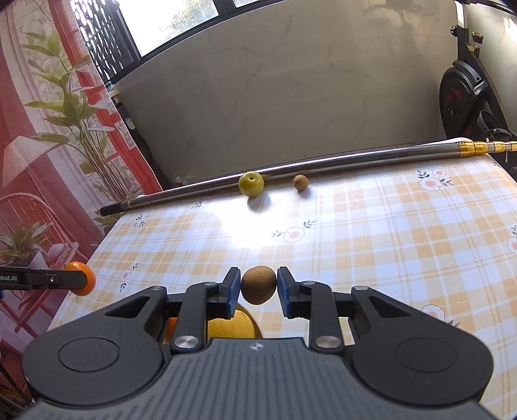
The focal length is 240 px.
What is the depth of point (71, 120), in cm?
69.0
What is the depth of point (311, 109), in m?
1.277
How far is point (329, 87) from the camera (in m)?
1.163
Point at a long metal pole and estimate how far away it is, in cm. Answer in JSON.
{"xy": [363, 158], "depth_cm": 39.4}
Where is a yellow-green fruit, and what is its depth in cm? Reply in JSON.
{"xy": [259, 280], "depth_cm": 13.0}
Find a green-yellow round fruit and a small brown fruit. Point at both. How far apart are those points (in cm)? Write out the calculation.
Green-yellow round fruit: at (250, 183), depth ≈ 43.0 cm
Small brown fruit: at (300, 181), depth ≈ 40.9 cm
Difference across the image ≈ 8.6 cm
Depth difference = 43.0 - 40.9 = 2.1 cm
Total distance = √(difference across the image² + depth difference²) = √(8.6² + 2.1²) = 8.9 cm
